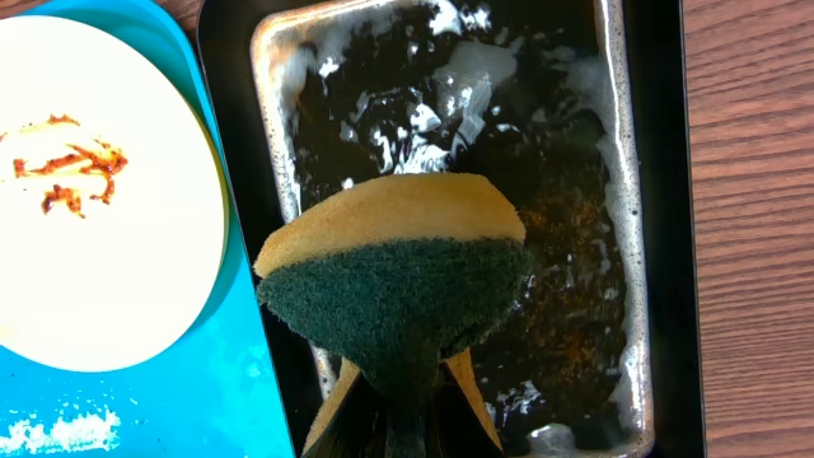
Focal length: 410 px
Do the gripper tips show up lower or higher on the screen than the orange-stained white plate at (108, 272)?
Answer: Lower
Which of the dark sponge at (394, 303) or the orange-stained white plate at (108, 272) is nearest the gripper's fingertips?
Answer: The dark sponge
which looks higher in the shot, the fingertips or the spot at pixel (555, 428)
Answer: The fingertips
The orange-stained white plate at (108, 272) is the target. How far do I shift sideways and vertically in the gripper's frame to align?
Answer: Left by 17.4 cm, then down by 5.3 cm
